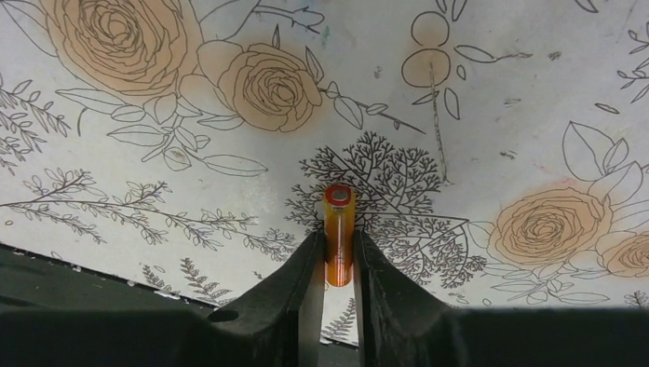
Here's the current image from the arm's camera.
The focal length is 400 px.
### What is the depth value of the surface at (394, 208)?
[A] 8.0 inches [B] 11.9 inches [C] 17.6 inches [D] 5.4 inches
D

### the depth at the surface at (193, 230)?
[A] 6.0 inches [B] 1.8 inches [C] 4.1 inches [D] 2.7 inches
A

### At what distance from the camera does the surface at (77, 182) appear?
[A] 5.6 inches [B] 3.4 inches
A

